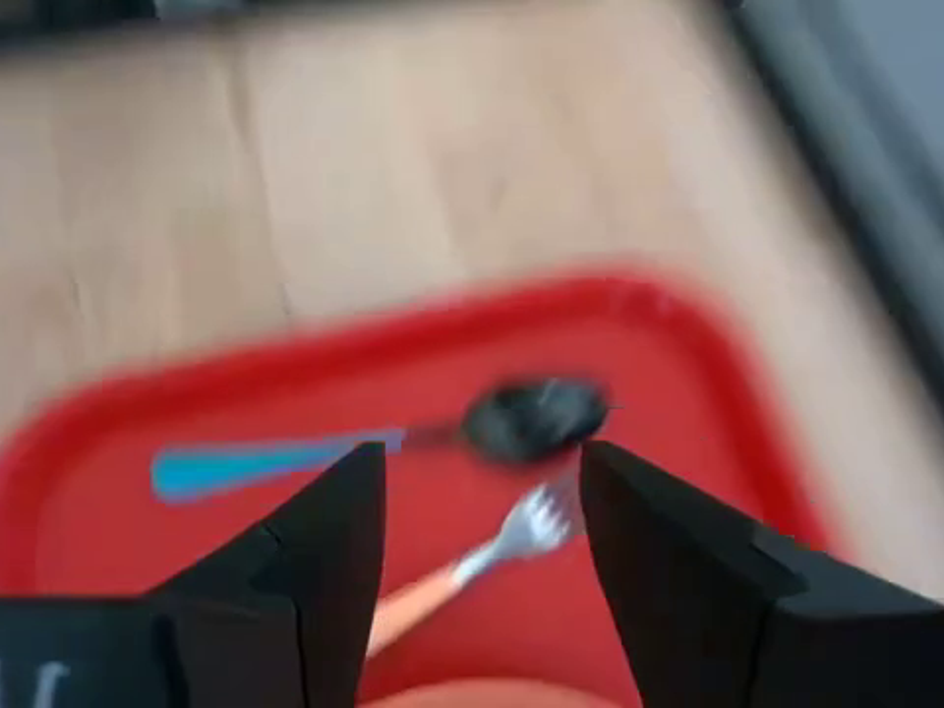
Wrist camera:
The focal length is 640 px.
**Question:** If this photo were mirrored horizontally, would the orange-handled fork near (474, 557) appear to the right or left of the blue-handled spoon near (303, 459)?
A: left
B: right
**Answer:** A: left

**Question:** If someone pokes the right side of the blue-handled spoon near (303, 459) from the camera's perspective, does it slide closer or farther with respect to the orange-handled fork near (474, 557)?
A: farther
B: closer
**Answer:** A: farther

